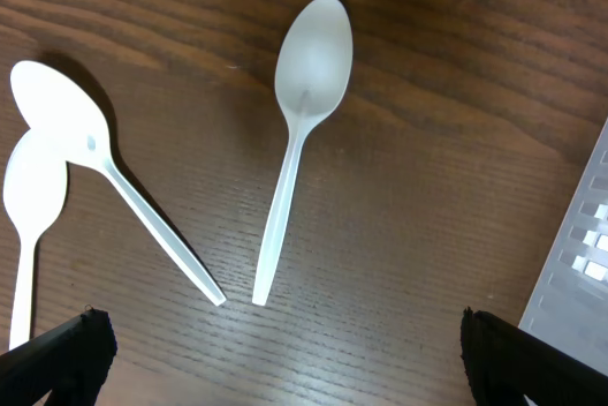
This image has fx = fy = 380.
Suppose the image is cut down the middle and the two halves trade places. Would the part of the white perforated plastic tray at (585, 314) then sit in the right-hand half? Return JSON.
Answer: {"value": "no"}
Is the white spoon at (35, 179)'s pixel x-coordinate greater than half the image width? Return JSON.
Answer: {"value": "no"}
